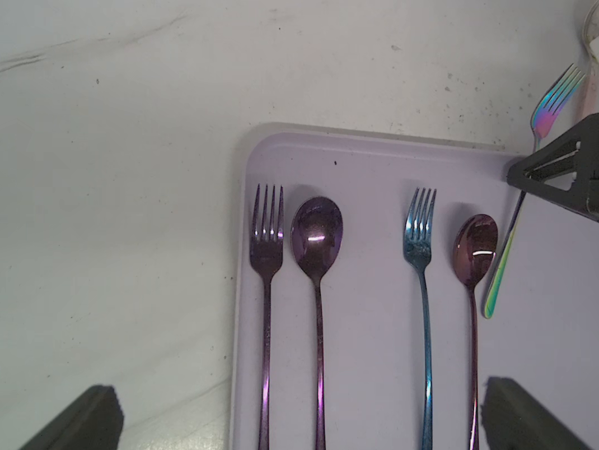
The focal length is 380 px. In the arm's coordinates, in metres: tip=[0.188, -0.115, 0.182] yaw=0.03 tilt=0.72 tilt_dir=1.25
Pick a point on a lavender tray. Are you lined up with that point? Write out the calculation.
Lavender tray: pixel (574, 370)
Spot straight below the gripper: (204, 312)
Error right in the picture: about 0.312 m
Error up in the picture: about -0.055 m
Picture right, in the arm's axes = (cos(yaw), sin(yaw)) = (cos(0.03), sin(0.03)) = (1.000, 0.030)
Picture up, in the arm's axes = (-sin(yaw), cos(yaw)) = (-0.030, 1.000)
Move = error right * picture right + error up * picture up = 0.312 * (1.000, 0.030) + (-0.055) * (-0.030, 1.000) = (0.314, -0.046) m
New position = tip + move = (0.188, -0.115) + (0.314, -0.046) = (0.502, -0.161) m
Distance to move = sqrt(0.314^2 + (-0.046)^2) = 0.317 m
Lined up (within 0.02 m)? 0.317 >= 0.02, so no
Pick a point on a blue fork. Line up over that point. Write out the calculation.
Blue fork: pixel (420, 225)
Spot straight below the gripper: (204, 312)
Error right in the picture: about 0.166 m
Error up in the picture: about 0.057 m
Picture right, in the arm's axes = (cos(yaw), sin(yaw)) = (cos(0.03), sin(0.03)) = (1.000, 0.030)
Picture up, in the arm's axes = (-sin(yaw), cos(yaw)) = (-0.030, 1.000)
Move = error right * picture right + error up * picture up = 0.166 * (1.000, 0.030) + 0.057 * (-0.030, 1.000) = (0.164, 0.062) m
New position = tip + move = (0.188, -0.115) + (0.164, 0.062) = (0.352, -0.053) m
Distance to move = sqrt(0.164^2 + 0.062^2) = 0.175 m
Lined up already (within 0.02 m)? 0.175 >= 0.02, so no
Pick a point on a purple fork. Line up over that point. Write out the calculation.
Purple fork: pixel (265, 241)
Spot straight below the gripper: (204, 312)
Error right in the picture: about 0.039 m
Error up in the picture: about 0.044 m
Picture right, in the arm's axes = (cos(yaw), sin(yaw)) = (cos(0.03), sin(0.03)) = (1.000, 0.030)
Picture up, in the arm's axes = (-sin(yaw), cos(yaw)) = (-0.030, 1.000)
Move = error right * picture right + error up * picture up = 0.039 * (1.000, 0.030) + 0.044 * (-0.030, 1.000) = (0.038, 0.045) m
New position = tip + move = (0.188, -0.115) + (0.038, 0.045) = (0.226, -0.070) m
Distance to move = sqrt(0.038^2 + 0.045^2) = 0.059 m
Lined up already (within 0.02 m)? 0.059 >= 0.02, so no
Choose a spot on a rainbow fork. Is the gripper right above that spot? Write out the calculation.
Rainbow fork: pixel (502, 257)
Spot straight below the gripper: (204, 312)
Error right in the picture: about 0.246 m
Error up in the picture: about 0.034 m
Picture right, in the arm's axes = (cos(yaw), sin(yaw)) = (cos(0.03), sin(0.03)) = (1.000, 0.030)
Picture up, in the arm's axes = (-sin(yaw), cos(yaw)) = (-0.030, 1.000)
Move = error right * picture right + error up * picture up = 0.246 * (1.000, 0.030) + 0.034 * (-0.030, 1.000) = (0.245, 0.041) m
New position = tip + move = (0.188, -0.115) + (0.245, 0.041) = (0.433, -0.074) m
Distance to move = sqrt(0.245^2 + 0.041^2) = 0.248 m
Lined up (within 0.02 m)? 0.248 >= 0.02, so no
